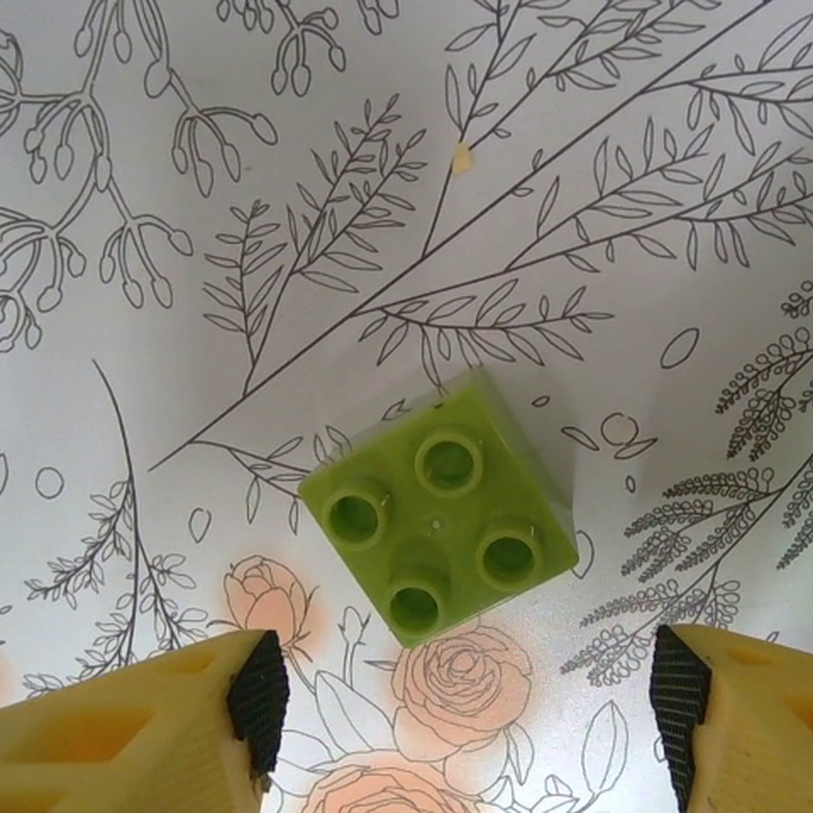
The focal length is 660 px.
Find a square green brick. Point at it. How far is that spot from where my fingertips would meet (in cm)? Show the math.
Where the fingertips would meet: pixel (470, 657), depth ~ 9.3 cm
Square green brick: pixel (437, 505), depth ~ 9.6 cm
Ahead = object depth - fingertip depth = 9.6 - 9.3 = 0.3 cm
Right of the fingertips ~ -0.5 cm
Down from the fingertips ~ -2.1 cm
Distance = sqrt(ahead**2 + right**2 + down**2) = sqrt(0.3**2 + (-0.5)**2 + (-2.1)**2) = 2.2 cm
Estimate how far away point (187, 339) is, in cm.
11.6
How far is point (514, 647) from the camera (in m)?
0.123
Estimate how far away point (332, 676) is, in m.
0.128
